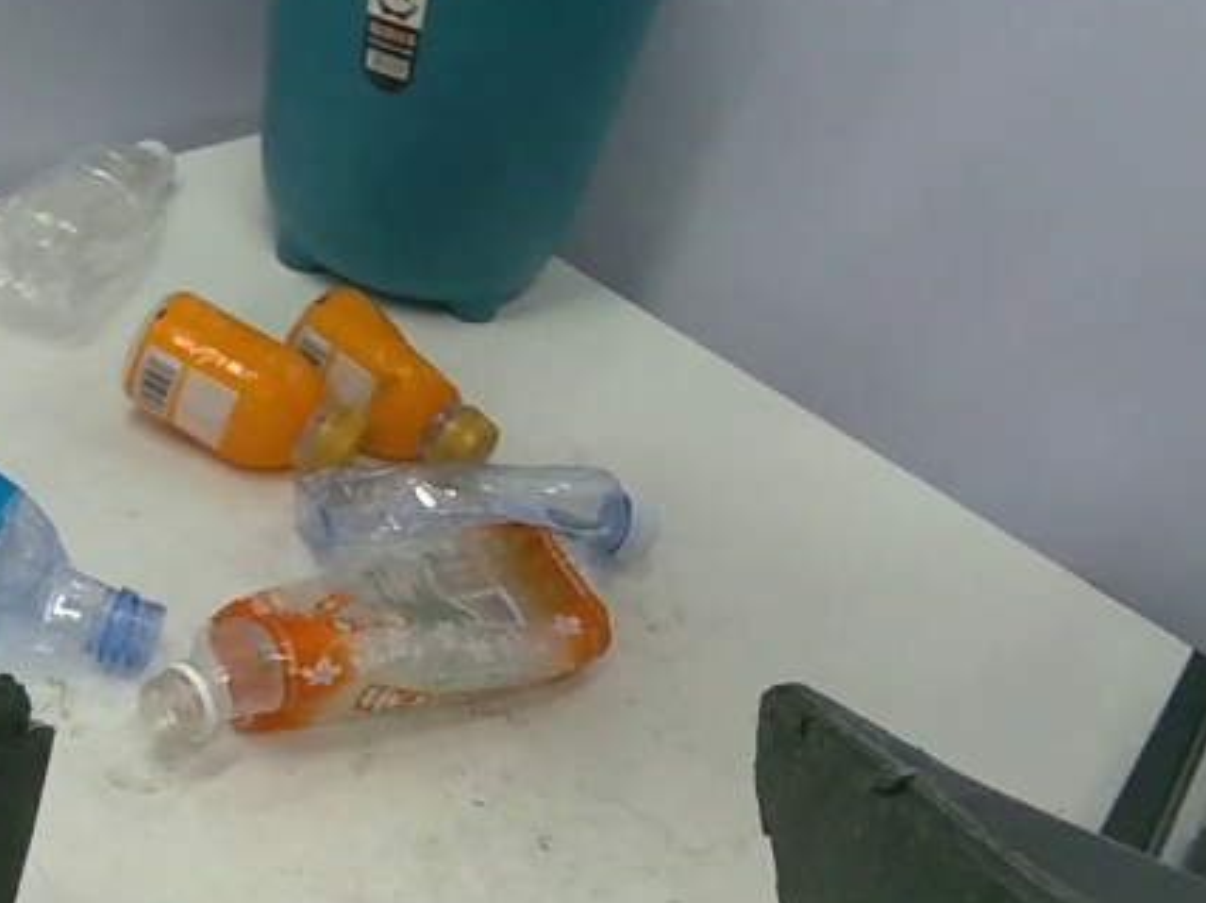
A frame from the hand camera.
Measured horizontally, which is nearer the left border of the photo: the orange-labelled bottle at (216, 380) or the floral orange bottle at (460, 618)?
the orange-labelled bottle
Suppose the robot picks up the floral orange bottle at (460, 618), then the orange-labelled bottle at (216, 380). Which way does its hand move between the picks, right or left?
left
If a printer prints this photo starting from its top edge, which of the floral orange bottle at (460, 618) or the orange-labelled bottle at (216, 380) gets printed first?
the orange-labelled bottle
